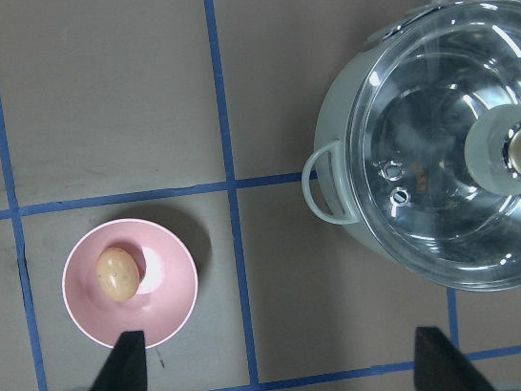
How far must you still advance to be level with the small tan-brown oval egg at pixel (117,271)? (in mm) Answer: roughly 292 mm
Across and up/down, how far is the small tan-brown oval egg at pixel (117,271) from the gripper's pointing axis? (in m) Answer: left: 0.141 m, then down: 0.068 m
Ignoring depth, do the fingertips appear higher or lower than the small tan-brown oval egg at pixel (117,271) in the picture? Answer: lower
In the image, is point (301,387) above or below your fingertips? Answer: below
